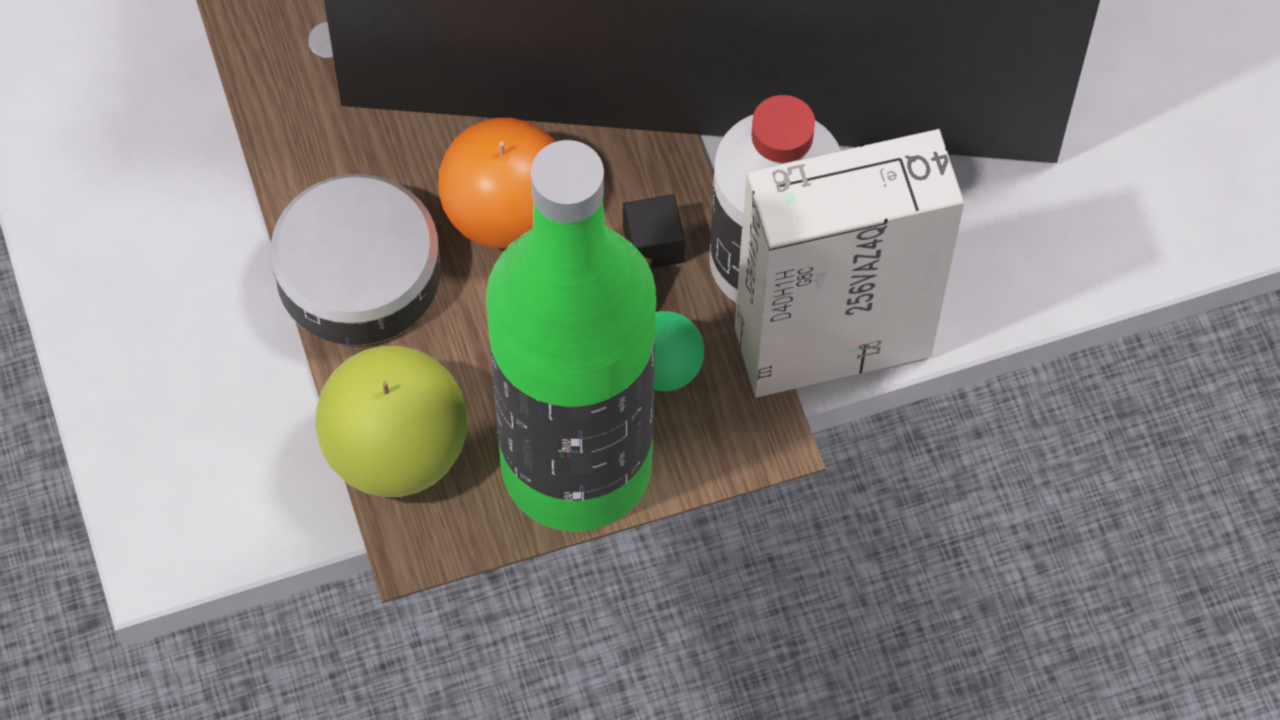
How much further away from here is the spot at pixel [712, 514] than the block @ [655, 229]?
Options: 0.9m | 1.8m | 0.5m
=> 0.9m
Say the depth of the box @ [845, 261].
Options: 2.7m | 1.4m
=> 1.4m
is the spot at pixel [828, 706] more distant from the lens than the bottle @ [572, 352]
Options: Yes | No
=> Yes
What distance is the ball @ [676, 351] from the camera at?
Options: 2.4m | 1.5m | 1.0m
=> 1.5m
